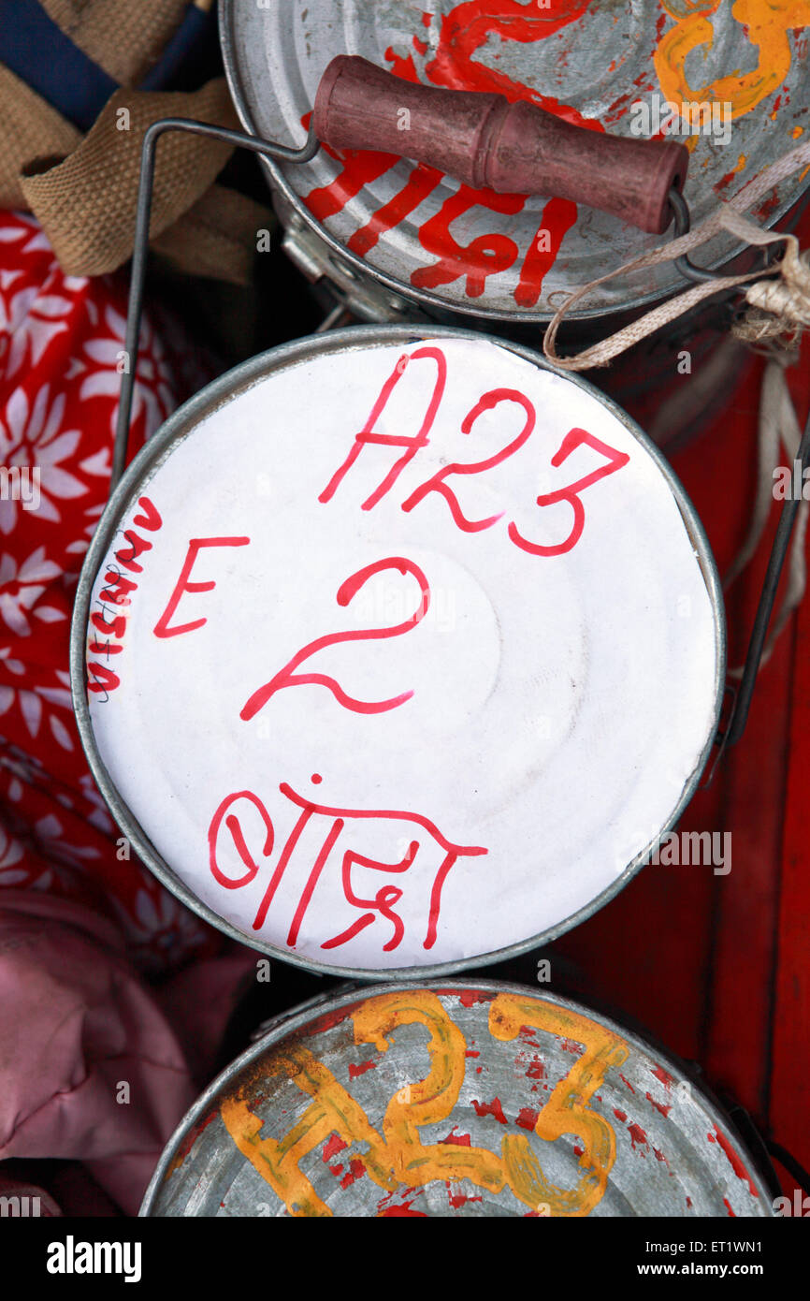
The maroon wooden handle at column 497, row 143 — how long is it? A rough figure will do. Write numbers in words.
Eight centimetres.
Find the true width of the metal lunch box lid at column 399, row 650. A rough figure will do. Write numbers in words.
Fifteen centimetres.
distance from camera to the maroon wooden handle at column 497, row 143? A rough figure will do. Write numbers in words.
Twenty-seven centimetres.
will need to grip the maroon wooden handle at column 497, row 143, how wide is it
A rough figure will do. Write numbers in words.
Two centimetres.
